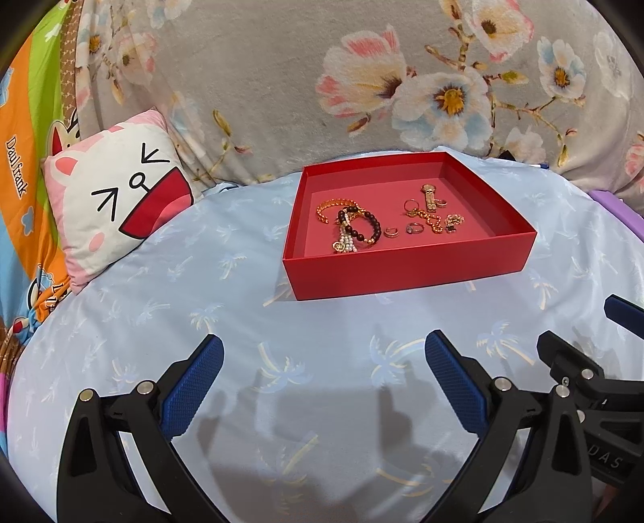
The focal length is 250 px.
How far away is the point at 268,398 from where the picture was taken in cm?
14.8

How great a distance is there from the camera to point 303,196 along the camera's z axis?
0.333m

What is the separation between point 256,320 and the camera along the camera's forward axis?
212 millimetres

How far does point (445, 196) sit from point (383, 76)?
0.840 feet

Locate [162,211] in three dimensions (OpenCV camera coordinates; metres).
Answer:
(-0.324, -0.100, 0.419)

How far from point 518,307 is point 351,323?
0.507 ft

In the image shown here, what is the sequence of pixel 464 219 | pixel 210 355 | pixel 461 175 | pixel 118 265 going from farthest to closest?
pixel 118 265
pixel 461 175
pixel 464 219
pixel 210 355

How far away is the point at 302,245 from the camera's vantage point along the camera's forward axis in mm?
271

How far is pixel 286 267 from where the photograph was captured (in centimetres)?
20.0

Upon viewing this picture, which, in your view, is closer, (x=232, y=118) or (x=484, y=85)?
(x=484, y=85)

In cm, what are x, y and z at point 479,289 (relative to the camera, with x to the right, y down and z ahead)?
(14.5, 2.6, 19.5)

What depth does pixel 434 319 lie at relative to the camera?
18.1 centimetres

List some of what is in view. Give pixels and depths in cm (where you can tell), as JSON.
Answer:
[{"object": "bangle", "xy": [334, 209]}, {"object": "bedsheet", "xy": [250, 322], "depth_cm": 21.1}]

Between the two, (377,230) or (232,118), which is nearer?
(377,230)

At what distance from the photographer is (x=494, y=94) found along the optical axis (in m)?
0.321

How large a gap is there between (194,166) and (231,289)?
0.455m

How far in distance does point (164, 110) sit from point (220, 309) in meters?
0.574

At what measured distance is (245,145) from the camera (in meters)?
0.485
